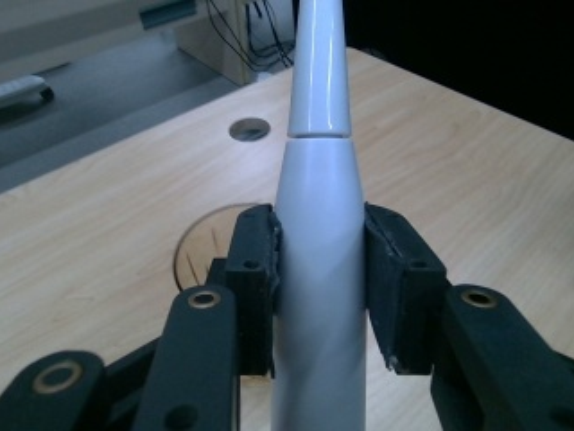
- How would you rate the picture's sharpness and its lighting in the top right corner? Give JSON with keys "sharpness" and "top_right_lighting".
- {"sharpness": "somewhat soft and grainy", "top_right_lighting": "very dark"}
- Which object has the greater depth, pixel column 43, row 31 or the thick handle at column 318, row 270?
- Pixel column 43, row 31.
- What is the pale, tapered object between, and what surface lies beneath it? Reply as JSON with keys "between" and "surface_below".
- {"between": "two black gripper jaws", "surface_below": "light wood-look tabletop"}
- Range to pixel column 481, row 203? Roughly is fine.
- 370mm.
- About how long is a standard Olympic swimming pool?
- 50 metres
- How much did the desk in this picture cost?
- Can't tell from the photo.
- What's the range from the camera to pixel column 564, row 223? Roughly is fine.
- 352mm.
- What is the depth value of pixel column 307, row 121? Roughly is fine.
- 94mm.
